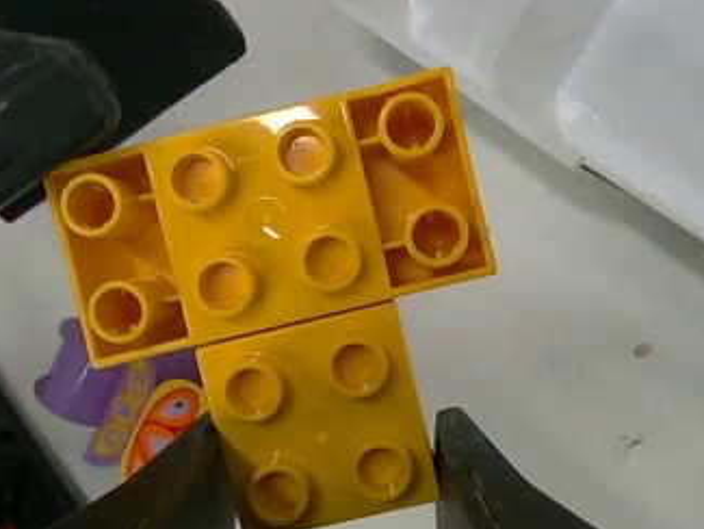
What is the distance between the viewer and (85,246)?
13.0 cm

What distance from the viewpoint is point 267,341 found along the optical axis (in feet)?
0.415

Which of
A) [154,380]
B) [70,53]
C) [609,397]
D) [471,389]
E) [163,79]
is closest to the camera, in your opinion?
[70,53]

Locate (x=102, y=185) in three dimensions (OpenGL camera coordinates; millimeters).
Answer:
(-36, 11, -126)

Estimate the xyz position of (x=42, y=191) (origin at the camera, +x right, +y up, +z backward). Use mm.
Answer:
(-73, 17, -204)

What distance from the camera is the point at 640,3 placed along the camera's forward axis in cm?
26.5

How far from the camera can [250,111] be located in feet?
1.298

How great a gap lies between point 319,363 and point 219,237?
0.024 m

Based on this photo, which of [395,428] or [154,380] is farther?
[154,380]

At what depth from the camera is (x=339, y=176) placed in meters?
0.125

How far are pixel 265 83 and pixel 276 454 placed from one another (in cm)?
28.5

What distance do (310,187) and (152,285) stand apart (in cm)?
2.8

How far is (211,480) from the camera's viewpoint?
11.7 cm

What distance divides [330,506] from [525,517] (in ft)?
0.140

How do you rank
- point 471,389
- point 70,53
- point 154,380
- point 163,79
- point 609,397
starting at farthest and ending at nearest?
point 154,380 → point 471,389 → point 609,397 → point 163,79 → point 70,53

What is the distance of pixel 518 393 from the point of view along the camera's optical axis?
0.273m

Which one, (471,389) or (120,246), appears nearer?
(120,246)

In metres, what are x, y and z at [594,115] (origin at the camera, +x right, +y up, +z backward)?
(0.076, 0.046, -0.269)

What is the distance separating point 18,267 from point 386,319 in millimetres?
449

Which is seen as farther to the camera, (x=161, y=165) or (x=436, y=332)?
(x=436, y=332)

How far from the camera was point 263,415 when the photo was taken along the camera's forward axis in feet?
0.410

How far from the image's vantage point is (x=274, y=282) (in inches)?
4.96

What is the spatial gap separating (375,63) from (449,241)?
0.228 m
